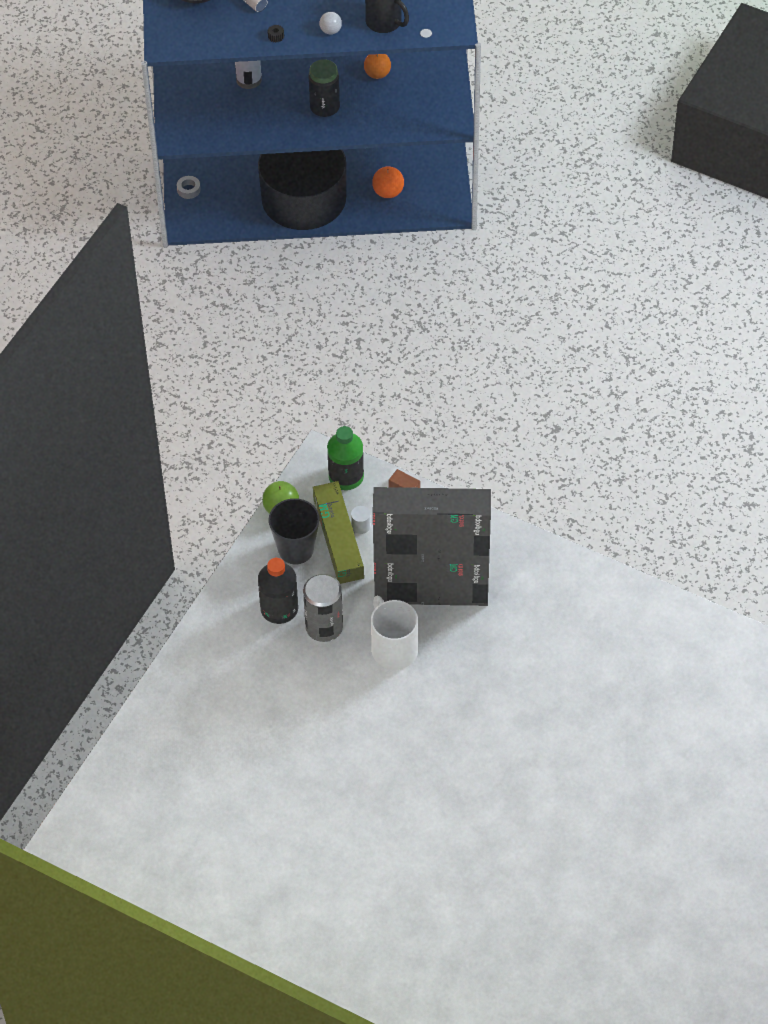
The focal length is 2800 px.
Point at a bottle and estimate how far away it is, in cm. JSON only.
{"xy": [345, 459], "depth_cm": 498.3}
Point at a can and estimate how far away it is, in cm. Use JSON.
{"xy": [323, 607], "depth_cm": 477.9}
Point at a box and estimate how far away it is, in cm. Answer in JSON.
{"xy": [338, 532], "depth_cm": 495.7}
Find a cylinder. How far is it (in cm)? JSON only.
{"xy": [361, 519], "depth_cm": 497.5}
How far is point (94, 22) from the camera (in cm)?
675.3
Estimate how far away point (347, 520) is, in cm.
497.1
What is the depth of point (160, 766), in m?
4.737
